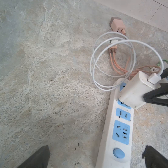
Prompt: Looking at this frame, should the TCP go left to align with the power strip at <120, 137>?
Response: No

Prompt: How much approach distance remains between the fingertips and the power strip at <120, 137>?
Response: About 6.9 centimetres

